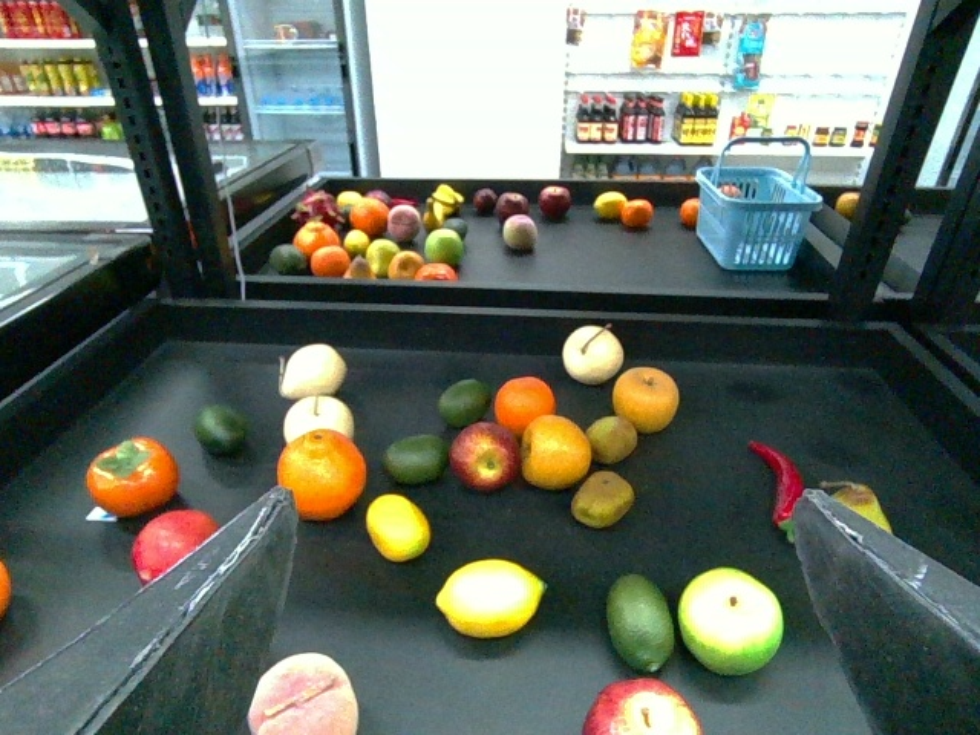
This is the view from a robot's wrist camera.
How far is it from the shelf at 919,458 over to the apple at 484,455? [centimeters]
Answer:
It's about 57.3 cm.
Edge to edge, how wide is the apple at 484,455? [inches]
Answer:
About 3.2 in, judging by the image.
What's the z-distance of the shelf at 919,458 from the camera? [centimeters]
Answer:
Close to 78.8 cm.
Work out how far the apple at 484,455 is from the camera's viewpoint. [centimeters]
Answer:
Roughly 70.2 cm from the viewpoint.
